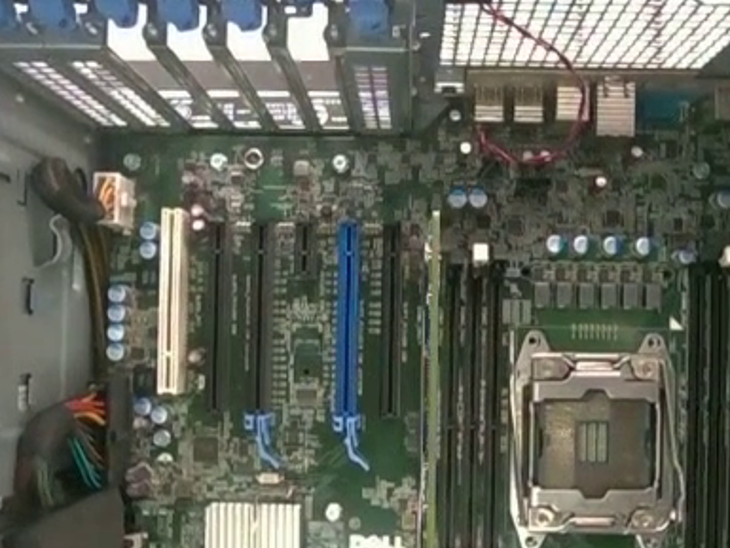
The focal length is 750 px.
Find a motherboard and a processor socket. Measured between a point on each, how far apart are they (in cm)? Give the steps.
Motherboard: pixel (547, 300), depth ≈ 34.7 cm
Processor socket: pixel (592, 414), depth ≈ 34.6 cm
Difference across the image ≈ 5.7 cm
Depth difference = 34.7 - 34.6 = 0.1 cm
Straight-line distance = √(difference across the image² + depth difference²) = √(5.7² + 0.1²) = 5.7 cm
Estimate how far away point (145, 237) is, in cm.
35.0
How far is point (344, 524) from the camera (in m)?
0.351
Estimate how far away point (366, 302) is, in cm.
35.2
